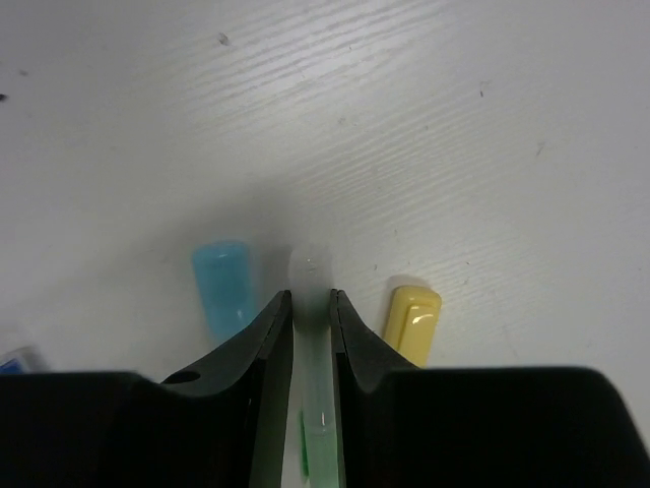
1. Kindly provide the distance between the surface at (x=568, y=272) and the light-blue marker near (x=223, y=285). Give it in millimeters. Number only.
180
2. How far is the surface at (x=253, y=402) from the surface at (x=43, y=46) in millimeters? Number only.
180
3. I need to know: is the surface at (x=568, y=272) nearer the camera than the surface at (x=284, y=99) is? (Y/N)
N
